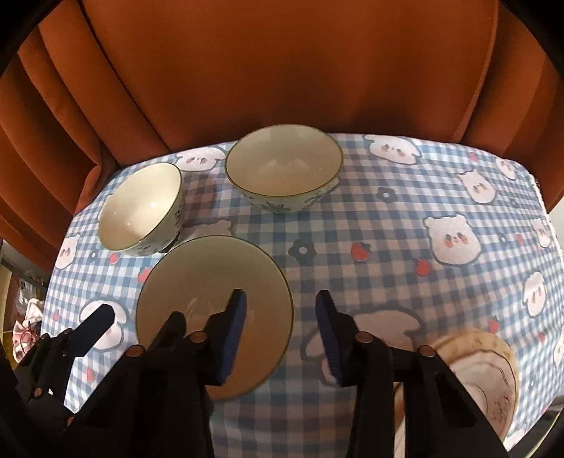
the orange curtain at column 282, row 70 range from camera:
24.1 centimetres.
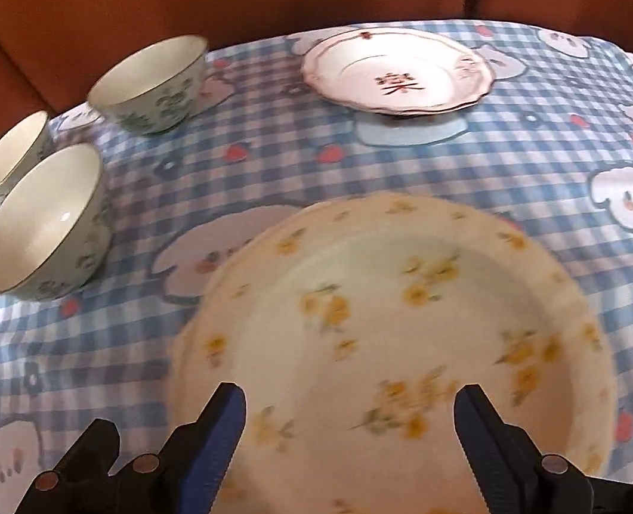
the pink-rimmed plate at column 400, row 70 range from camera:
33.8 centimetres.
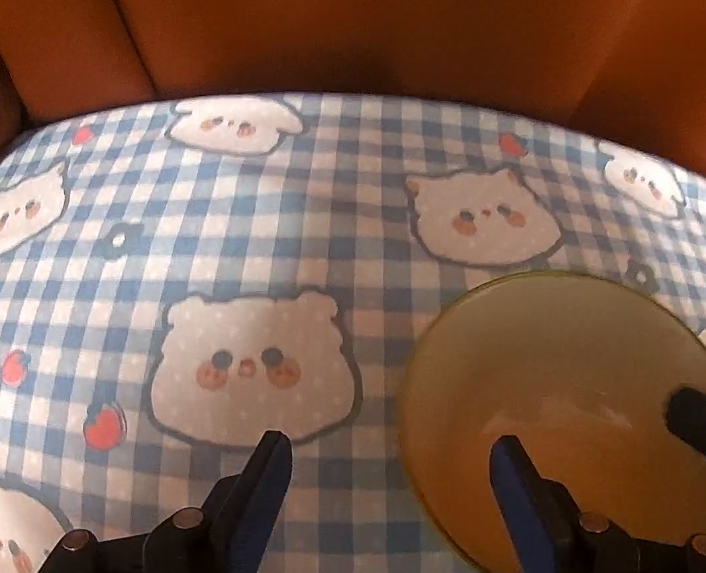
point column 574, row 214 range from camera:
25.3 centimetres.
